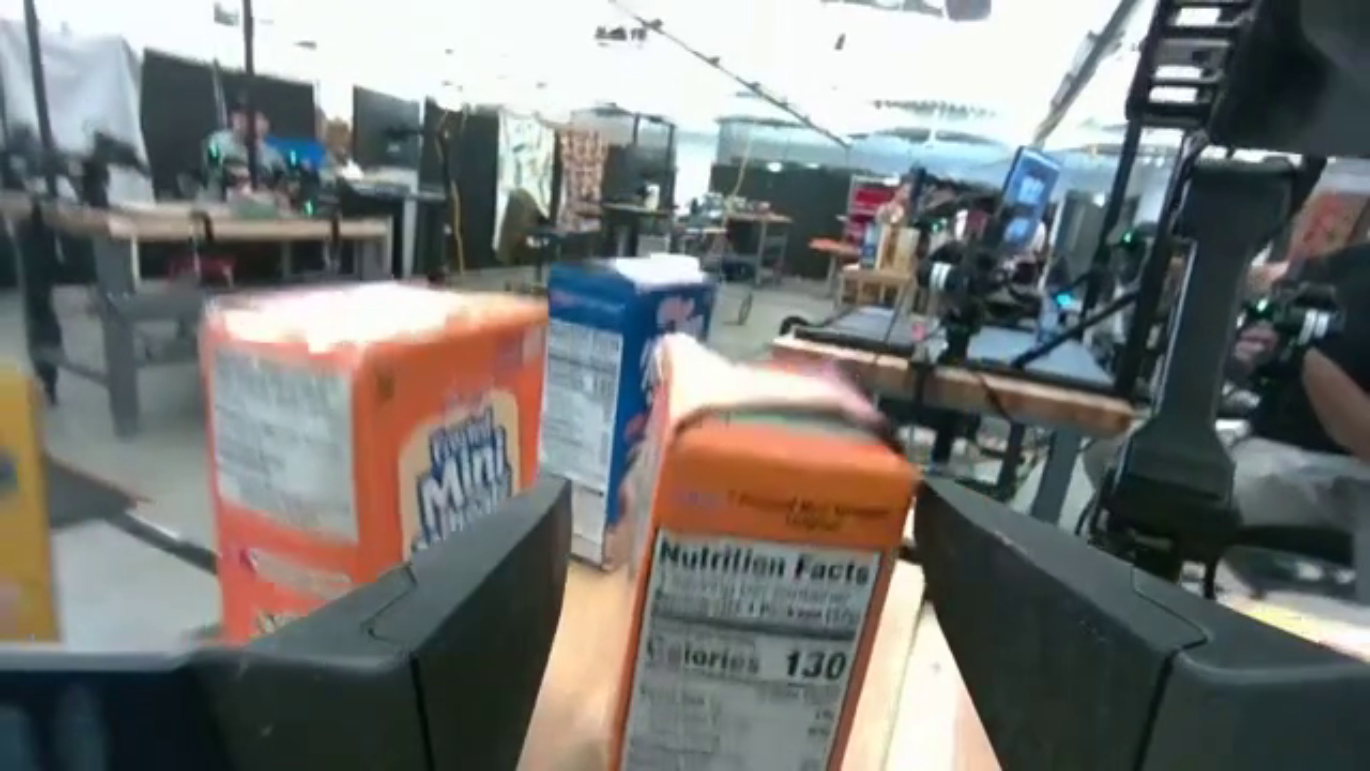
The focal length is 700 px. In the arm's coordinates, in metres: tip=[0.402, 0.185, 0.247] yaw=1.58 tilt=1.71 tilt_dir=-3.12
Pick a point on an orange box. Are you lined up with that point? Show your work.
Orange box: at (373, 378)
Where the gripper would land, going straight down: (753, 512)
Error right in the picture: about -0.072 m
Error up in the picture: about 0.028 m
Picture right, in the arm's axes = (cos(yaw), sin(yaw)) = (cos(1.58), sin(1.58)) = (-0.009, 1.000)
Picture up, in the arm's axes = (-sin(yaw), cos(yaw)) = (-1.000, -0.009)
Move = error right * picture right + error up * picture up = -0.072 * (-0.009, 1.000) + 0.028 * (-1.000, -0.009) = (-0.027, -0.072) m
New position = tip + move = (0.402, 0.185) + (-0.027, -0.072) = (0.375, 0.113) m
Distance to move = sqrt((-0.027)^2 + (-0.072)^2) = 0.077 m
Lined up (within 0.02 m)? 0.077 >= 0.02, so no
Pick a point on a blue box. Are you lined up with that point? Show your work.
Blue box: at (634, 298)
Where the gripper would land, going straight down: (753, 512)
Error right in the picture: about -0.034 m
Error up in the picture: about 0.161 m
Picture right, in the arm's axes = (cos(yaw), sin(yaw)) = (cos(1.58), sin(1.58)) = (-0.009, 1.000)
Picture up, in the arm's axes = (-sin(yaw), cos(yaw)) = (-1.000, -0.009)
Move = error right * picture right + error up * picture up = -0.034 * (-0.009, 1.000) + 0.161 * (-1.000, -0.009) = (-0.161, -0.035) m
New position = tip + move = (0.402, 0.185) + (-0.161, -0.035) = (0.241, 0.150) m
Distance to move = sqrt((-0.161)^2 + (-0.035)^2) = 0.165 m
Lined up (within 0.02 m)? 0.165 >= 0.02, so no
